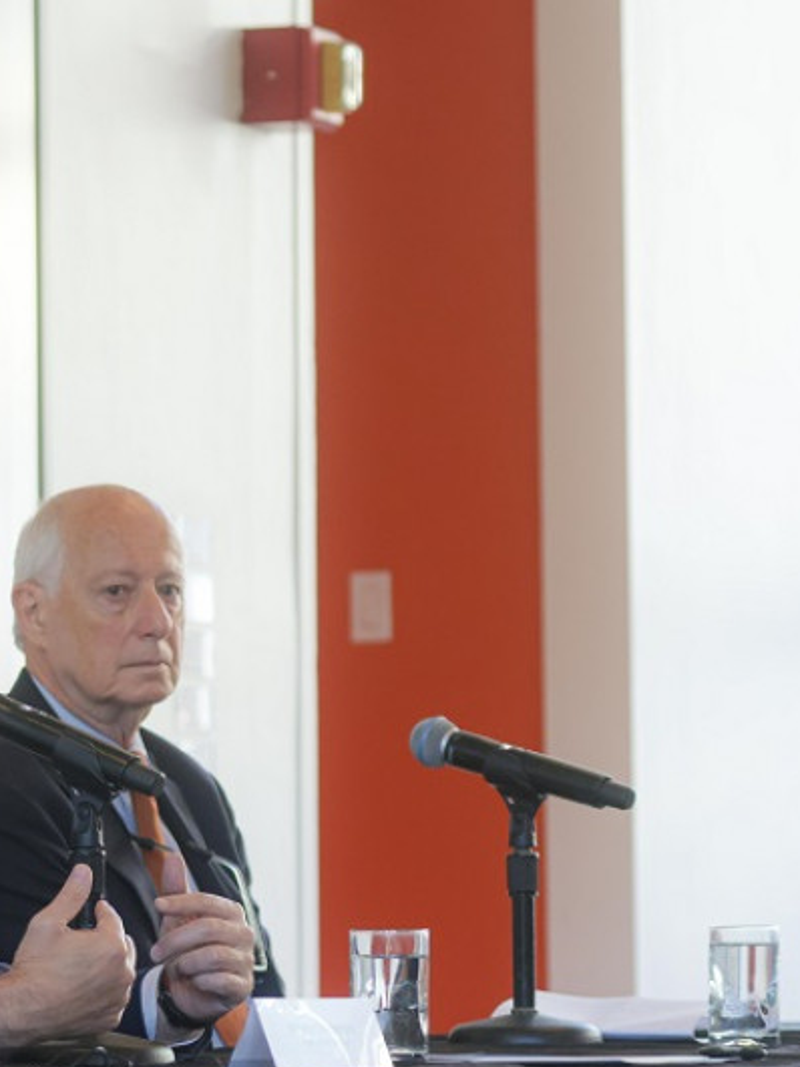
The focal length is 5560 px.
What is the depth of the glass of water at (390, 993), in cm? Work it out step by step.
Edges: (392, 928), (392, 1059)
Real span ≈ 11.4 cm
Span in the image = 1059 - 928 = 131 px
Depth = focal length · real span / span in the image = 5560 · 11.4 / 131 = 483.8 cm
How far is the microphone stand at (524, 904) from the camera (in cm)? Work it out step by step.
Edges: (522, 790), (522, 1048)
Real span ≈ 24.0 cm
Span in the image = 1048 - 790 = 258 px
Depth = focal length · real span / span in the image = 5560 · 24.0 / 258 = 517.2 cm
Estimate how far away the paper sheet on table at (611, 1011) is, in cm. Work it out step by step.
Edges: (537, 1006), (706, 1015)
Real span ≈ 16.6 cm
Span in the image = √((706 - 537)² + (1015 - 1006)²) = 169 px
Depth = focal length · real span / span in the image = 5560 · 16.6 / 169 = 546.1 cm
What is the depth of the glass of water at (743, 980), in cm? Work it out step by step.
Edges: (742, 925), (741, 1045)
Real span ≈ 10.9 cm
Span in the image = √((742 - 741)² + (1045 - 925)²) = 120 px
Depth = focal length · real span / span in the image = 5560 · 10.9 / 120 = 505.0 cm
